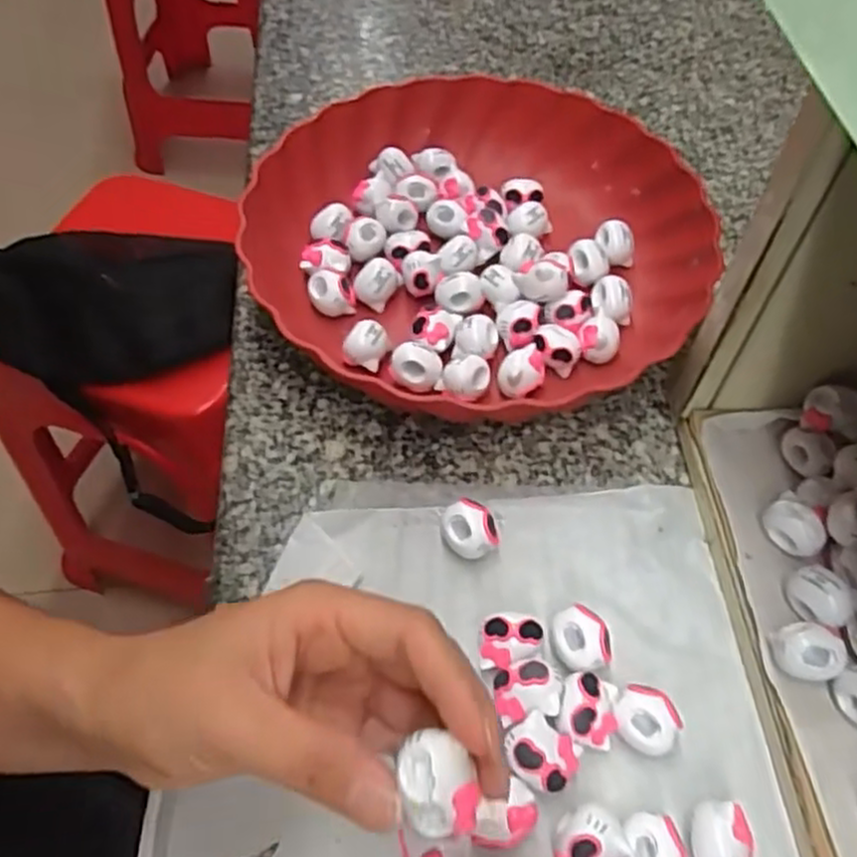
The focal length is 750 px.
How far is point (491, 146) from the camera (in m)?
0.385
